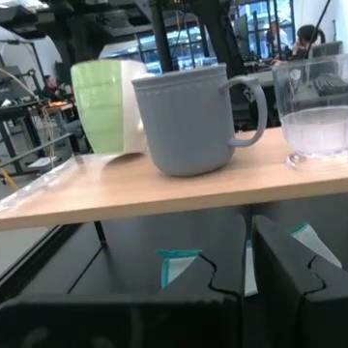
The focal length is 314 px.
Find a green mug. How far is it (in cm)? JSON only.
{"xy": [102, 107], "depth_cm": 32.9}
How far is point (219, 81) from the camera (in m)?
0.265
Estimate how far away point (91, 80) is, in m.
0.329
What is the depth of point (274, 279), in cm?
7.8
